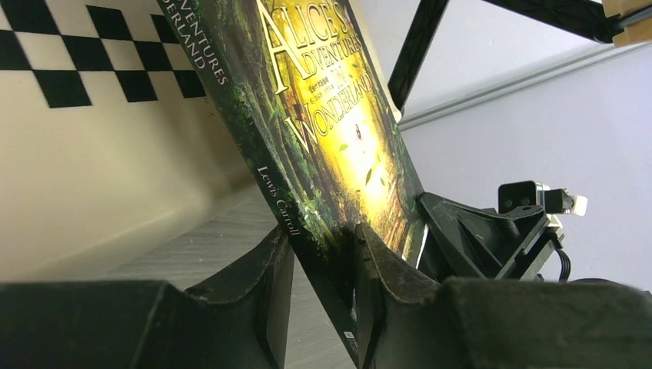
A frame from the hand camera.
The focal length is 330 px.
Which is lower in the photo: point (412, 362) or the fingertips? In the photo, point (412, 362) appears lower than the fingertips.
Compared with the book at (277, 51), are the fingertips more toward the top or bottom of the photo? The fingertips are closer to the bottom edge than the book at (277, 51).
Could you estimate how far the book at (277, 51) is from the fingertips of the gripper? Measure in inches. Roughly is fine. The gap is 3in.
